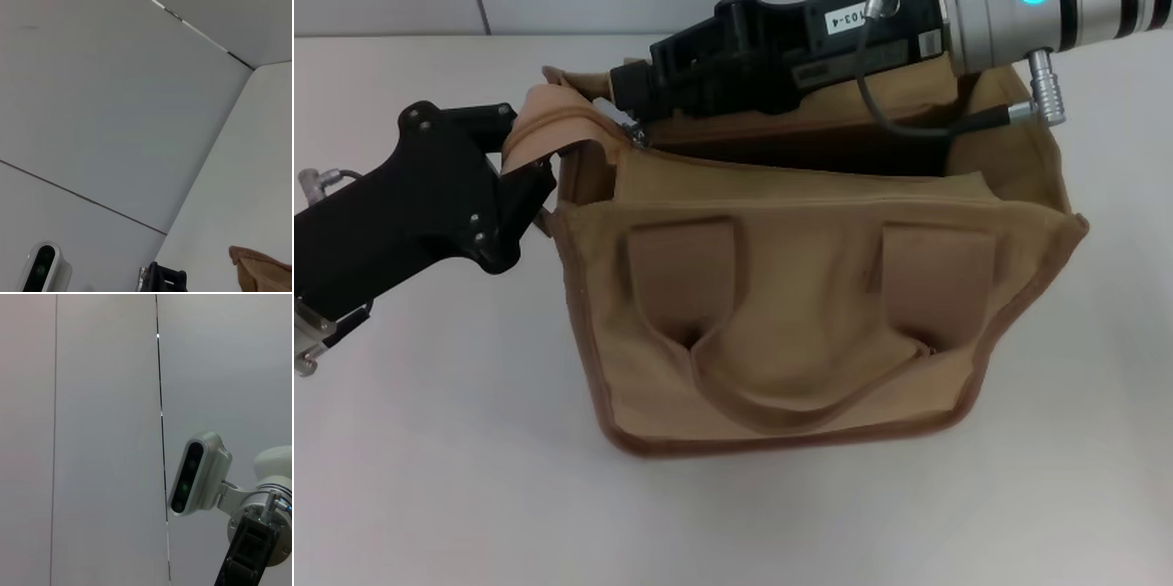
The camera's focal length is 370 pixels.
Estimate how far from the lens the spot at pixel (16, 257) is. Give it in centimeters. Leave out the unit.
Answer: 69.4
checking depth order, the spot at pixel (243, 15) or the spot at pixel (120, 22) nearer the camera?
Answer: spot at pixel (243, 15)
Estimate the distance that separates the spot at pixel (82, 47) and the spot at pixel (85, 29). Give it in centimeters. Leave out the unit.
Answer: 3.3
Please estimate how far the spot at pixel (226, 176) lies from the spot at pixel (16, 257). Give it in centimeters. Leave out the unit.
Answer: 42.0
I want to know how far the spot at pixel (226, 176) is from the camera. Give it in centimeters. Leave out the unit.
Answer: 67.7
